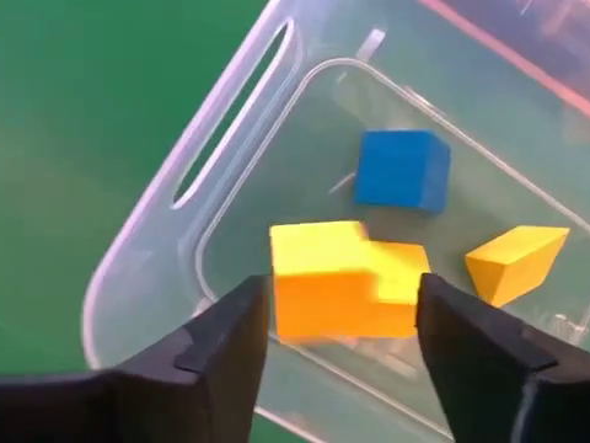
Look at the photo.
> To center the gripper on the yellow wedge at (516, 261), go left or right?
right
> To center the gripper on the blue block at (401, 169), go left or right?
right
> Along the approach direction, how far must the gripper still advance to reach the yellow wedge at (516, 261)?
5.2 cm
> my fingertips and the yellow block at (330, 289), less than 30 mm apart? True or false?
true
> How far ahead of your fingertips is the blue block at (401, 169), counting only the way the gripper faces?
6.1 cm
